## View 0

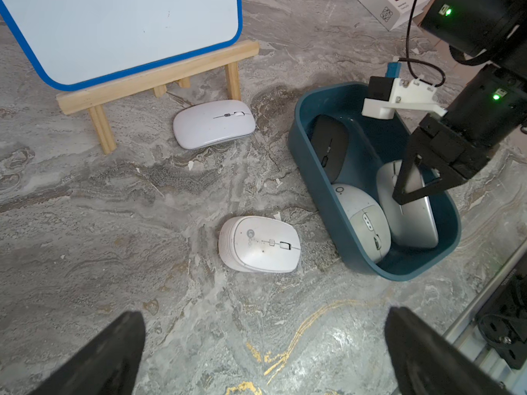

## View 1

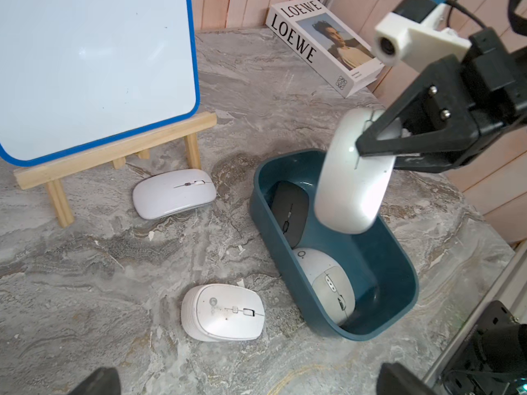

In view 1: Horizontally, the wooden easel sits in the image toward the left.
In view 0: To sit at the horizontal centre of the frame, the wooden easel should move right.
